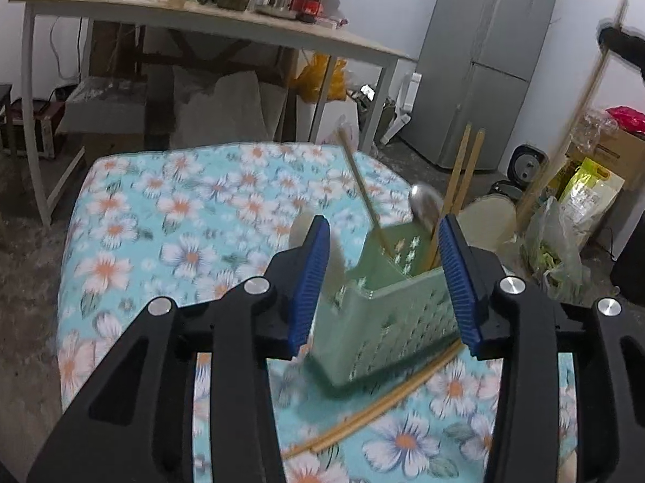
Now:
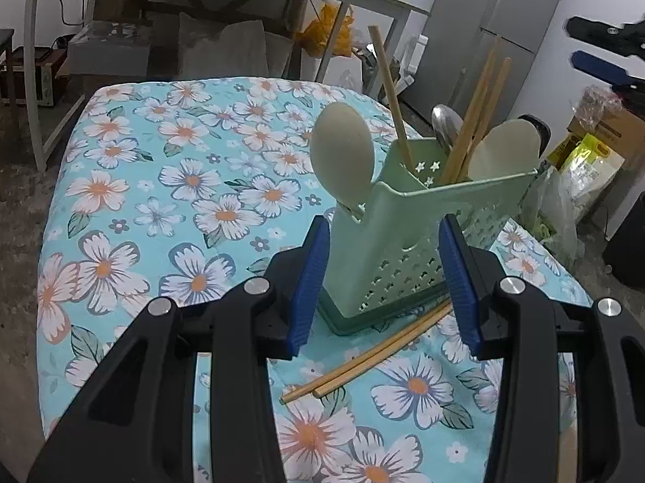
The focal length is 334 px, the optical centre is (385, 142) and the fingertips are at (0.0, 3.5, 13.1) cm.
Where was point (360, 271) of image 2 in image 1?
[343, 350]
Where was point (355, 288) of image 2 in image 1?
[341, 363]
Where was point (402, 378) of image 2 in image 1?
[391, 435]
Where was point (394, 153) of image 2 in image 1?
[371, 242]
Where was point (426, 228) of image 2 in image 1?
[403, 311]
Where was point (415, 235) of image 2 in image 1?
[393, 316]
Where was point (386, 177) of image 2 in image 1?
[363, 268]
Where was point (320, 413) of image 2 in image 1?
[317, 467]
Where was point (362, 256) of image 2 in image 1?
[344, 340]
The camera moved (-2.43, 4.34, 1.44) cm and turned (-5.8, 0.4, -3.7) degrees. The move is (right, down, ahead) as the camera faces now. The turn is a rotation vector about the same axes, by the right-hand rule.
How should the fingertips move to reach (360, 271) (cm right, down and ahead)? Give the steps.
Same point in image 1: (343, 350)
Lens distortion: too large to triangulate
Estimated depth ≈ 20.6 cm
Right of the camera ≈ -1.6 cm
Down from the camera ≈ 8.4 cm
Offset = (right, down, depth) − fingertips = (-1.6, 8.4, 20.6) − (0.0, 3.5, 13.1) = (-1.6, 4.9, 7.5) cm
Would closing now pinch that exact spot? no
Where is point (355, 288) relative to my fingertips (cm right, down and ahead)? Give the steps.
Same point in image 1: (341, 363)
Lens distortion: too large to triangulate
Estimated depth ≈ 21.3 cm
Right of the camera ≈ -2.0 cm
Down from the camera ≈ 10.1 cm
Offset = (right, down, depth) − fingertips = (-2.0, 10.1, 21.3) − (0.0, 3.5, 13.1) = (-2.0, 6.6, 8.2) cm
Would closing now pinch that exact spot? no
